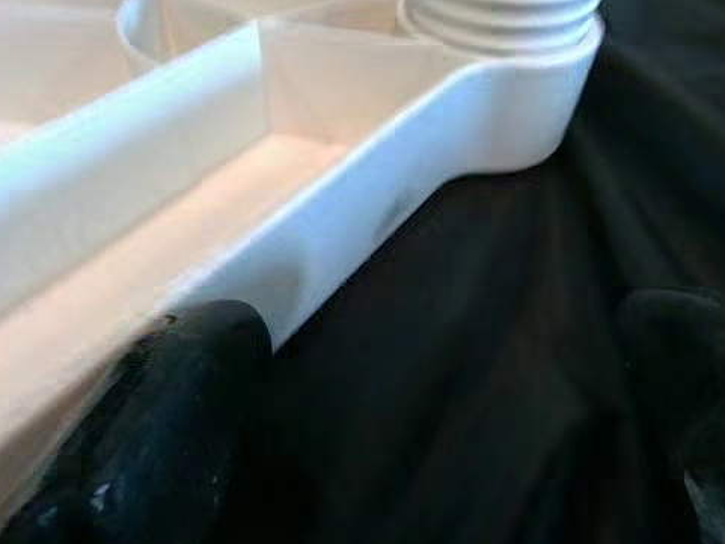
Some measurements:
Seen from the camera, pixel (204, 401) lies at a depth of 7.2cm.
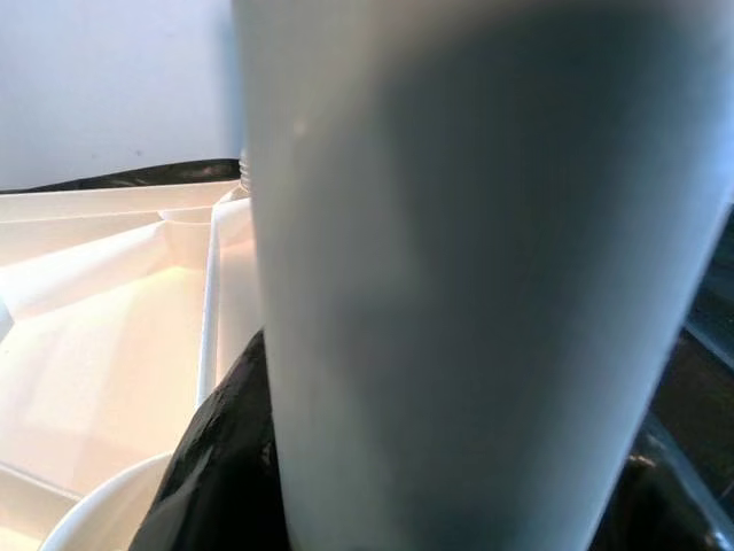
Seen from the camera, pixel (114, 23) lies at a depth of 41.8cm.
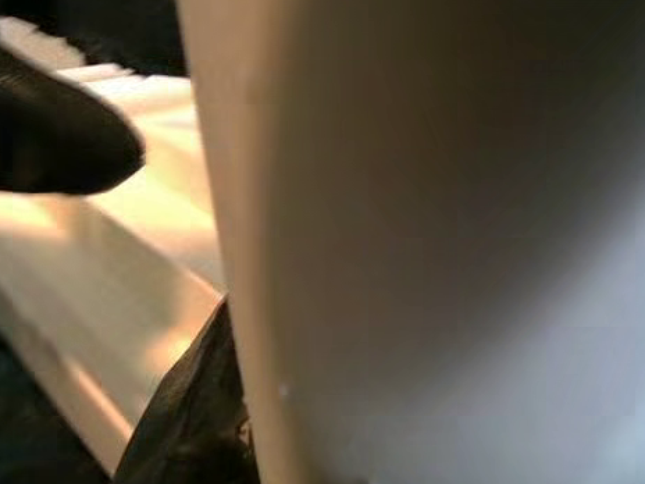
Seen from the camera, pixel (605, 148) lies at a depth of 4.4cm.
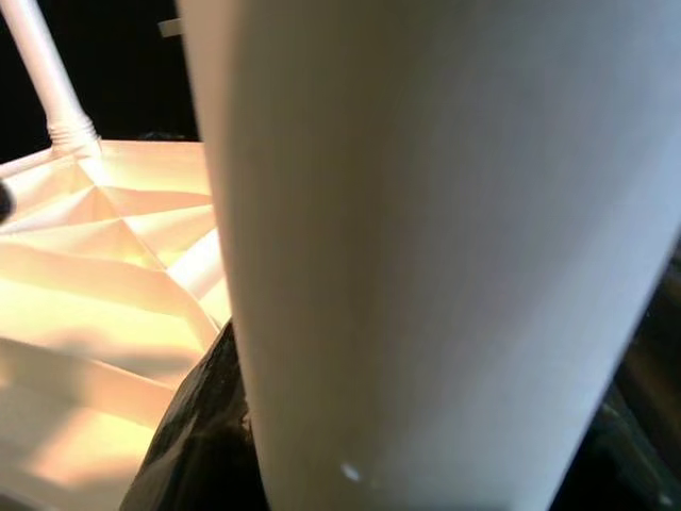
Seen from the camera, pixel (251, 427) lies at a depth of 6.3cm.
